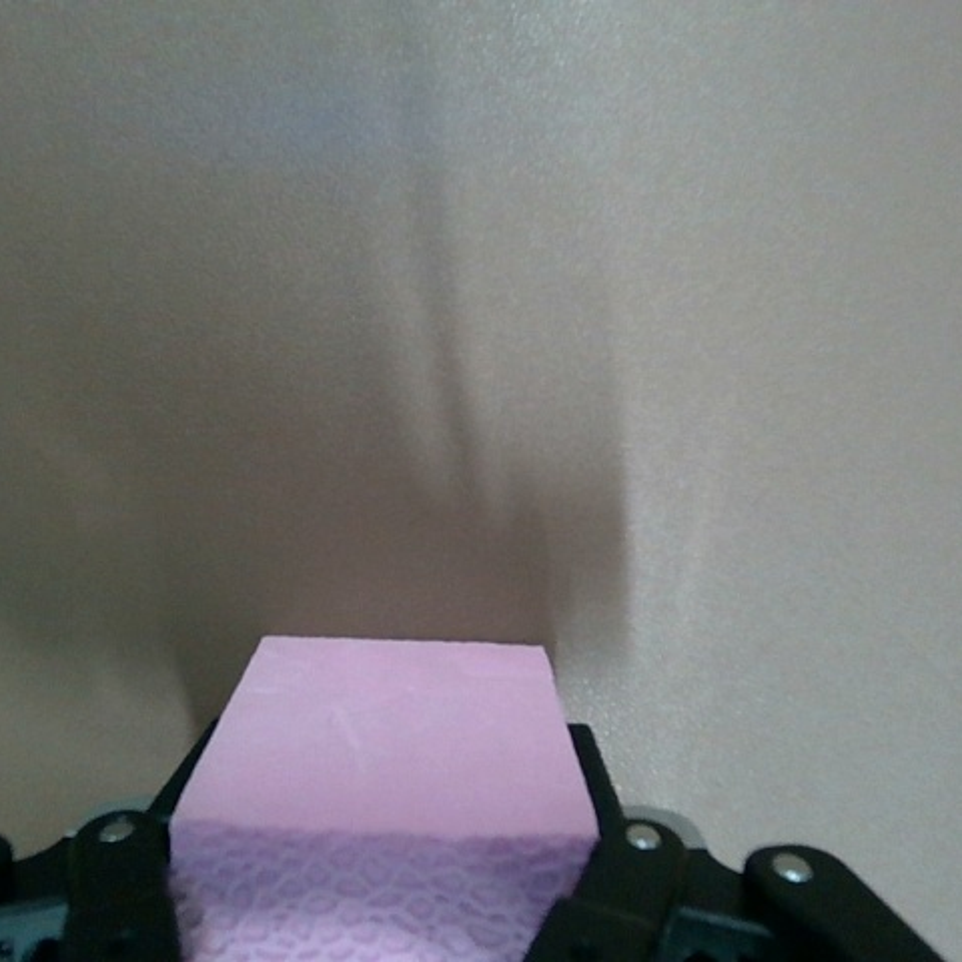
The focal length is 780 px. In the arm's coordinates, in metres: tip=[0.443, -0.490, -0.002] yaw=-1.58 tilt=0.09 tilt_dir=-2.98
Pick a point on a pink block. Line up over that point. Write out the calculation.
Pink block: pixel (383, 770)
Going straight down, the gripper lands at: (401, 767)
Gap right in the picture ≈ 0.000 m
Gap up in the picture ≈ 0.025 m
Picture right, in the arm's axes = (cos(yaw), sin(yaw)) = (cos(-1.58), sin(-1.58)) = (-0.009, -1.000)
Picture up, in the arm's axes = (-sin(yaw), cos(yaw)) = (1.000, -0.009)
Move = gap right * picture right + gap up * picture up = 0.000 * (-0.009, -1.000) + 0.025 * (1.000, -0.009) = (0.025, 0.000) m
Target = tip + move = (0.443, -0.490) + (0.025, 0.000) = (0.468, -0.490) m
Length of the move = sqrt(0.025^2 + 0.000^2) = 0.025 m
Lined up before moving (within 0.02 m)? 0.025 >= 0.02, so no
